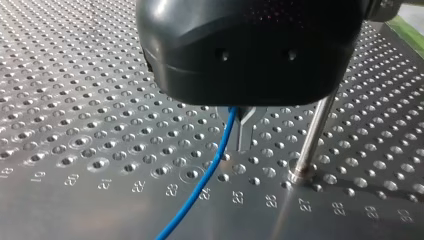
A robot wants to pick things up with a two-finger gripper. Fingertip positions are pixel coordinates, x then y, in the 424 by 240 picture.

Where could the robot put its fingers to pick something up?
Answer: [[185, 159], [239, 191]]

